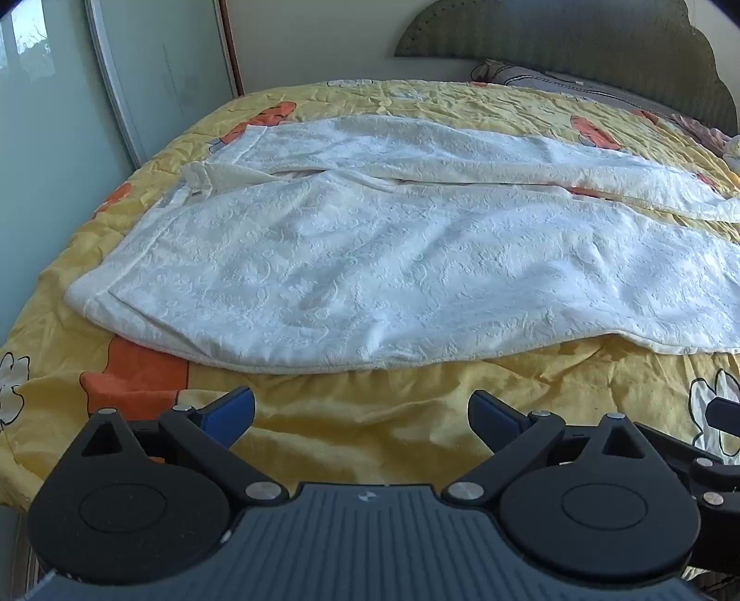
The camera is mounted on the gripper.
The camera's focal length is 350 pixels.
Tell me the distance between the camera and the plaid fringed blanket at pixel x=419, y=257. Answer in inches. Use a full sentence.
I can't answer that: there isn't a plaid fringed blanket in the photo.

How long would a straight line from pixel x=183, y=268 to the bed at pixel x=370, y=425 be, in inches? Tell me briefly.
That's roughly 7.8 in.

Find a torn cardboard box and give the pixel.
I can't see the torn cardboard box here.

